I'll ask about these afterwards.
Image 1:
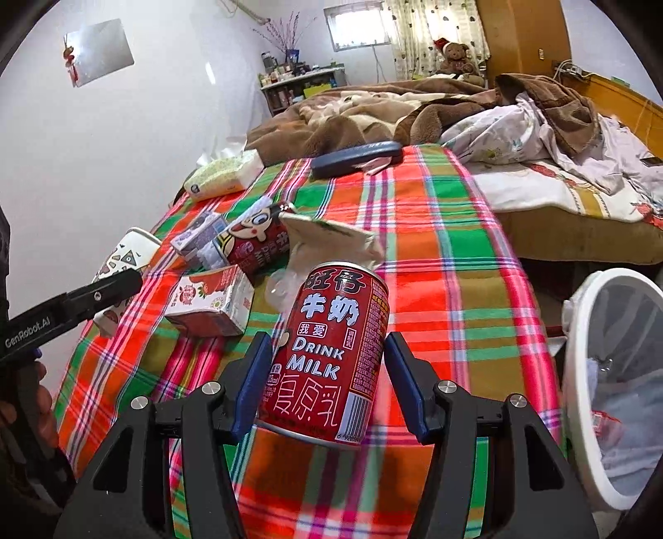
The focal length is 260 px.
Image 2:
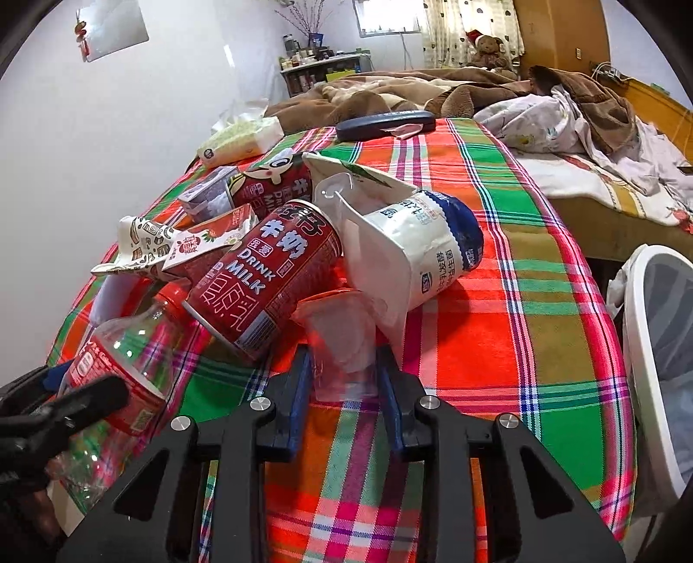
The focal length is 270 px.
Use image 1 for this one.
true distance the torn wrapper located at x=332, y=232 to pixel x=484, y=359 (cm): 14.8
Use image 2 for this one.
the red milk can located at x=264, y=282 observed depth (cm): 12.0
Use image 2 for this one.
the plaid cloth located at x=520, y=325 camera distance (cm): 11.8
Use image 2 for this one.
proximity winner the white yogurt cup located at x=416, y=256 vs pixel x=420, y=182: white yogurt cup located at x=416, y=256
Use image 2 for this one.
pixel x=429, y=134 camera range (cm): 31.5
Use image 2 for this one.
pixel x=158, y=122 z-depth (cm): 89.8
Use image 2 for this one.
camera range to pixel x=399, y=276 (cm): 10.3
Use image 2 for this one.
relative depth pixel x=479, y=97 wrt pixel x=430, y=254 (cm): 31.9
